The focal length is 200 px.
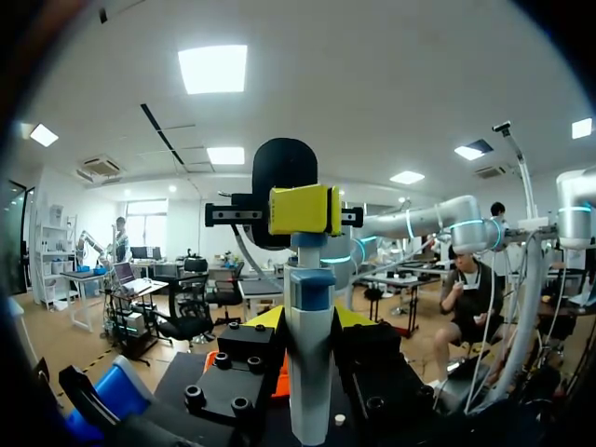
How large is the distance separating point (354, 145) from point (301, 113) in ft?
3.683

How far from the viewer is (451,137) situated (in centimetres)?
209.3

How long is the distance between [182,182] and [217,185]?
829 millimetres

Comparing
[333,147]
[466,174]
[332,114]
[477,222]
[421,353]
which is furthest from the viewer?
[466,174]

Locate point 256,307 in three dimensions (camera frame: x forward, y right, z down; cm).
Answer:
(176.2, -49.1, 71.5)

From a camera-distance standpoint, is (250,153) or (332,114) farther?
(250,153)

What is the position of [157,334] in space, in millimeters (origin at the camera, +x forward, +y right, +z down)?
(1646, -1823, 1235)

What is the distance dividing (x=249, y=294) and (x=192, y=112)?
81.59 inches

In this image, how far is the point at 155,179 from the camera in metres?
3.046

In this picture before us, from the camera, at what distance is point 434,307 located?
9.410 feet

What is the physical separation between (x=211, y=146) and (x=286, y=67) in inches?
70.15

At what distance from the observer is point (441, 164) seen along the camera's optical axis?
309.9 cm

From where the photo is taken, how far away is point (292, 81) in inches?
57.54

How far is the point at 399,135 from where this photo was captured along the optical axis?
2.356 meters

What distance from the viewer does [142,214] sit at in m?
4.182

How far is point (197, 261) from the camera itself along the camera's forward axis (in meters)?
2.194

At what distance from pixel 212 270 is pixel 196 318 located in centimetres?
231.6

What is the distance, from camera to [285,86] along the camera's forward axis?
4.988 ft

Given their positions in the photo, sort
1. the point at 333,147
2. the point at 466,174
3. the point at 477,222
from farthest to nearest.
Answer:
the point at 466,174 > the point at 333,147 > the point at 477,222

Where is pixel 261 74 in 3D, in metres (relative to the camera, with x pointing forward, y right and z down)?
(1.329, -0.422, -1.436)

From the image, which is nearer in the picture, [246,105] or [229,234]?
[246,105]

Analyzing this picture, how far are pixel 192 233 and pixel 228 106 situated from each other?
3866 mm

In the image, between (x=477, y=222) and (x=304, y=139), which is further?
(x=304, y=139)
